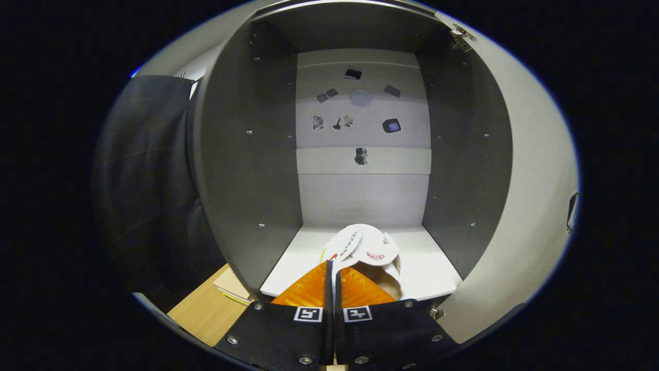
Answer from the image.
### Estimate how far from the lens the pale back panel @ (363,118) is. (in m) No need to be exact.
0.37

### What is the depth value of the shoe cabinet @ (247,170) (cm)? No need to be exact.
21

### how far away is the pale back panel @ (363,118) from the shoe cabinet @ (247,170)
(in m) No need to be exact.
0.30

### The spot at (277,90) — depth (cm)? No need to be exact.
27

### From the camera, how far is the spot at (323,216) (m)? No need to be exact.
0.44

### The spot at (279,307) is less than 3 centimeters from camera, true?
nope

